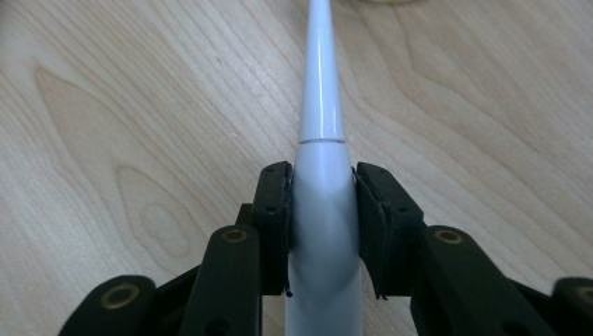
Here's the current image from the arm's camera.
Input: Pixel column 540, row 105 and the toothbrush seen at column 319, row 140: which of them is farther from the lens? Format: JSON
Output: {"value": "pixel column 540, row 105"}
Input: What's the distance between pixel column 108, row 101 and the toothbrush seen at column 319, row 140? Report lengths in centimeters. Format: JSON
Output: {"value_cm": 9.4}
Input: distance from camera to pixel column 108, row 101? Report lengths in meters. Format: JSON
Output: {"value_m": 0.125}
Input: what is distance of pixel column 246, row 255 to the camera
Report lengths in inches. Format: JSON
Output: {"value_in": 2.5}
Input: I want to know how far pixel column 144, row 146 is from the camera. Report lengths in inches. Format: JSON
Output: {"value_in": 4.8}
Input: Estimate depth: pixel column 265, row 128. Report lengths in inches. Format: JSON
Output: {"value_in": 4.8}
